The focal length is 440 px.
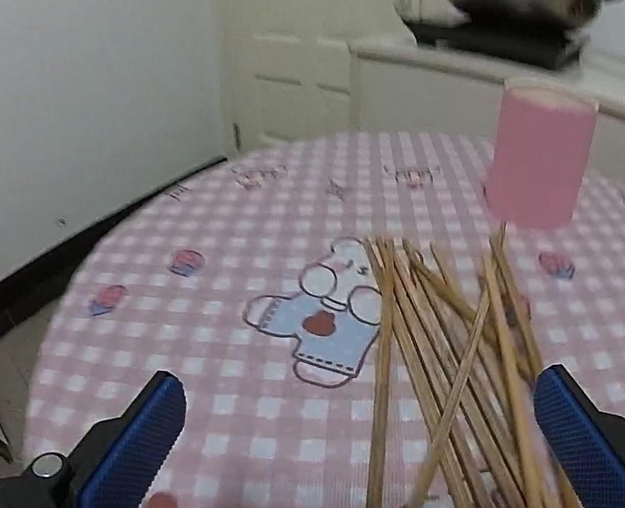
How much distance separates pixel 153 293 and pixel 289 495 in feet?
0.563

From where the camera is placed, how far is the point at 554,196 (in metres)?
0.306

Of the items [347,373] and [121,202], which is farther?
[121,202]

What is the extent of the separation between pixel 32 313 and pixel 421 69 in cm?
146.5

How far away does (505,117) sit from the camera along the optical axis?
0.307m

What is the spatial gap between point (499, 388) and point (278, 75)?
1483mm

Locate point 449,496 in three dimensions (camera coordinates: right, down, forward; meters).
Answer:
(0.058, 0.107, 0.165)

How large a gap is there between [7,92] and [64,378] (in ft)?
4.395

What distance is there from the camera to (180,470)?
18.5cm

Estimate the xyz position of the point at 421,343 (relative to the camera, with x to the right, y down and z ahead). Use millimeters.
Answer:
(60, 50, 236)

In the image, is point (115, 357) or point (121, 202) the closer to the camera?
point (115, 357)

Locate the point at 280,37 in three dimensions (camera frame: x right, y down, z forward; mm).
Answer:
(-124, -747, 1394)

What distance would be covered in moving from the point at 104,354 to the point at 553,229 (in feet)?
1.138

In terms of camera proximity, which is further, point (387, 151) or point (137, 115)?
point (137, 115)

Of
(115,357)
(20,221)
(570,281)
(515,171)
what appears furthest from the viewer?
(20,221)

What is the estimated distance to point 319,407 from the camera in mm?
212

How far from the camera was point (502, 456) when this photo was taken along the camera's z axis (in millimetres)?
175

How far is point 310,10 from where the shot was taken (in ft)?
4.123

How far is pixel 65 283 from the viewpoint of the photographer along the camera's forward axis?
1.439m

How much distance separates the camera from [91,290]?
29.5 cm

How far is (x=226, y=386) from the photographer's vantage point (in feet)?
0.739

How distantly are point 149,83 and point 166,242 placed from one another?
1404 mm

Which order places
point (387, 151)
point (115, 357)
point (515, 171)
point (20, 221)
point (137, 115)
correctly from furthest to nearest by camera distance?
1. point (137, 115)
2. point (20, 221)
3. point (387, 151)
4. point (515, 171)
5. point (115, 357)
